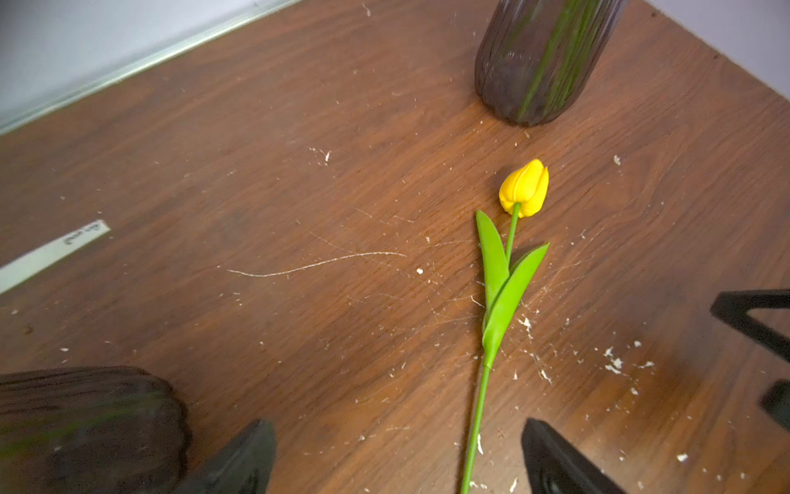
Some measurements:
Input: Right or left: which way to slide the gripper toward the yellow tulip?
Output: right
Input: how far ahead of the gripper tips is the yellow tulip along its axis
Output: about 16.5 centimetres
